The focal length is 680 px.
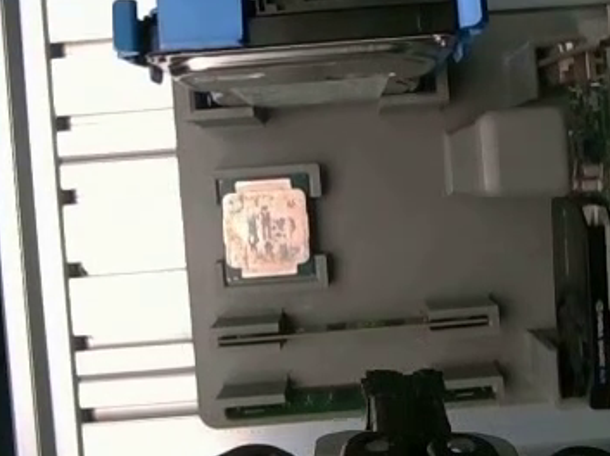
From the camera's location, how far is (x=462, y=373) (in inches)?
13.78

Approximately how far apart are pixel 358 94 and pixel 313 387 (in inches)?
6.25

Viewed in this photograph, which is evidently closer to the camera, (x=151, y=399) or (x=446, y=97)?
(x=446, y=97)

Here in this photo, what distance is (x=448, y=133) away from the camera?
35.1cm

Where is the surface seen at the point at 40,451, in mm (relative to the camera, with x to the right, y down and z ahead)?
(-143, 121, 391)

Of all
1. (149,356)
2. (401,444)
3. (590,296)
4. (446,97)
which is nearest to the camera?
(401,444)

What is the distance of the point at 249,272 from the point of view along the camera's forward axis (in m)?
0.353

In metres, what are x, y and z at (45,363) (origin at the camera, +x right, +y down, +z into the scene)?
(-0.141, 0.074, 0.389)

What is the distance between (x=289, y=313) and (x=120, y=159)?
123mm

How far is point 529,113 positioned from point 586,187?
9.1cm

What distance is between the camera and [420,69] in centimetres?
24.4

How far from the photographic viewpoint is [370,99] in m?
0.326

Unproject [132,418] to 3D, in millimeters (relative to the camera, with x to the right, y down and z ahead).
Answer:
(-93, 104, 387)

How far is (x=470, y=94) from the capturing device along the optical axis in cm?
35.0

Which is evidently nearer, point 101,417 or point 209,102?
point 209,102

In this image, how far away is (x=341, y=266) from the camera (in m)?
0.361

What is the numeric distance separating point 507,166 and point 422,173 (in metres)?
0.136

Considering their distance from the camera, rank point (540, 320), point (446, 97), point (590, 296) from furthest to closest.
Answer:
1. point (540, 320)
2. point (446, 97)
3. point (590, 296)

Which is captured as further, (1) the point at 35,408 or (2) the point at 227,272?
(1) the point at 35,408

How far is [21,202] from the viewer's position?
382 mm

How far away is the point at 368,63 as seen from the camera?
0.225 meters

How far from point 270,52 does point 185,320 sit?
20.3 cm

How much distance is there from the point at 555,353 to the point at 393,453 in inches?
9.54
